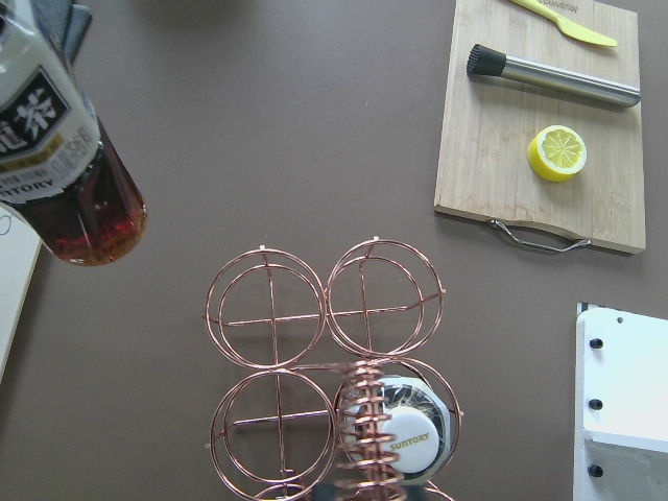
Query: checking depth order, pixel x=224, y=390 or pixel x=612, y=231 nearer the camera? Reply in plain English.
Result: pixel x=224, y=390
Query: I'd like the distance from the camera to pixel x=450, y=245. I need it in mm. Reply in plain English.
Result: About 514 millimetres from the camera.
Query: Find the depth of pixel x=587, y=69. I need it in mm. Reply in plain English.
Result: That's 597 millimetres.
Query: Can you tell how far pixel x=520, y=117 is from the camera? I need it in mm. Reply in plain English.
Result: Estimated at 561 millimetres.
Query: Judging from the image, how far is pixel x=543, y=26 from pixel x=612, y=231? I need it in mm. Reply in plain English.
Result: Roughly 272 millimetres in a straight line.
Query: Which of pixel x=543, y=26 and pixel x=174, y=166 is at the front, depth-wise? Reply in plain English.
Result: Pixel x=174, y=166 is nearer the lens.
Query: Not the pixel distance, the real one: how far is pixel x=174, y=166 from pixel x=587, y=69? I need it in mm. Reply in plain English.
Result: About 504 millimetres apart.
